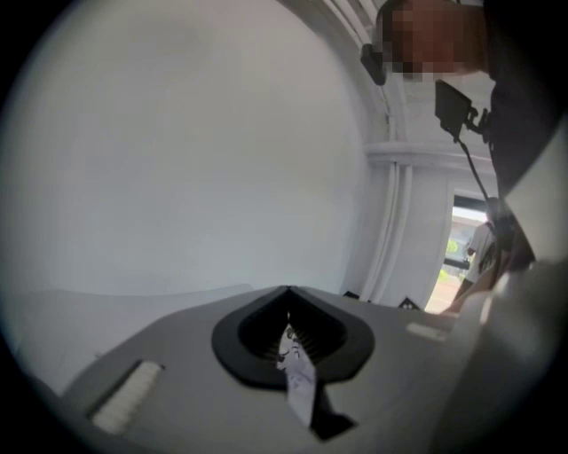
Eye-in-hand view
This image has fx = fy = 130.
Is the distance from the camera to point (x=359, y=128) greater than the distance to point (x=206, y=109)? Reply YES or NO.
YES
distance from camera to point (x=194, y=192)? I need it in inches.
about 14.6in
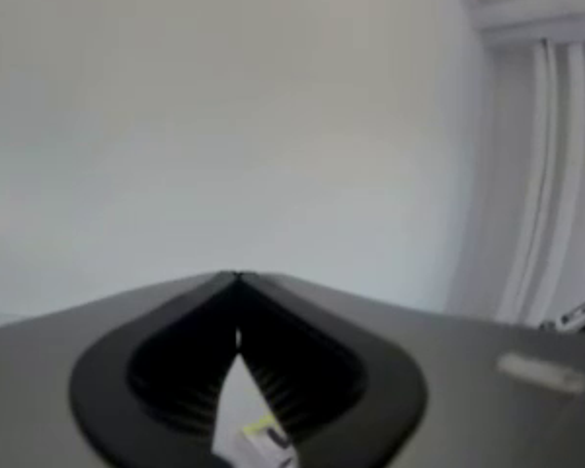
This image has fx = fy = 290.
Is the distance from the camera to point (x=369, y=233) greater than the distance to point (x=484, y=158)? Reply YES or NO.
NO
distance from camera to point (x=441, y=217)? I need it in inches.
about 45.5in
